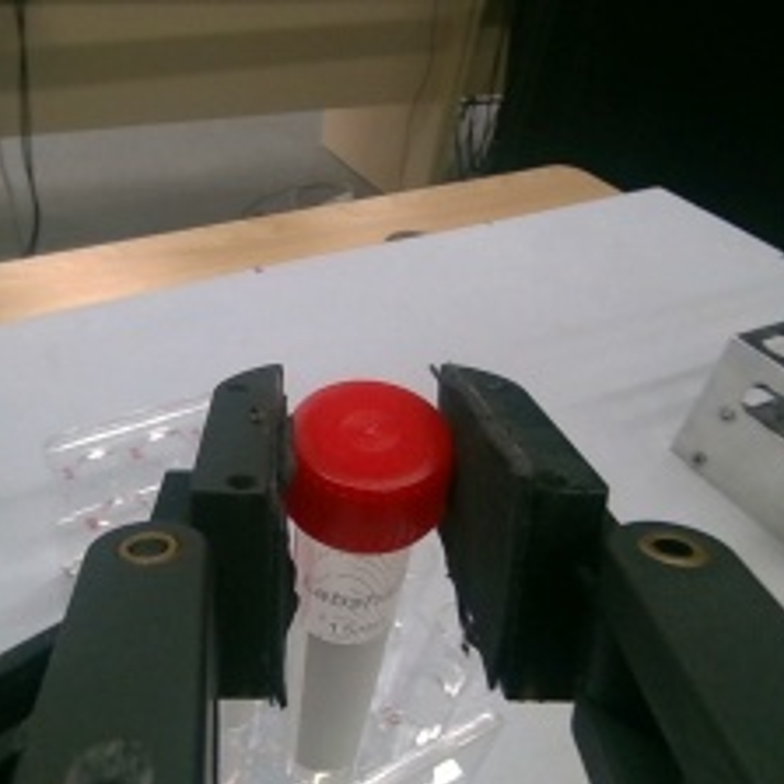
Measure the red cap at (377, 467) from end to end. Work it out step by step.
Actual size ≈ 2.0 cm
Opposite edges: (295, 467), (449, 467)
Size in the image = 449 - 295 = 154 px
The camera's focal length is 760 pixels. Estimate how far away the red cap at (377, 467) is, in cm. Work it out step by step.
Depth = focal length · actual size / size in the image = 760 · 2.0 / 154 = 9.9 cm
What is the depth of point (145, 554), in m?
0.07
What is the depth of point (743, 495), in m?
0.37
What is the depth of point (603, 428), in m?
0.41
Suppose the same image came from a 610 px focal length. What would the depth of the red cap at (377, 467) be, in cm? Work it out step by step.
Depth = focal length · actual size / size in the image = 610 · 2.0 / 154 = 7.9 cm
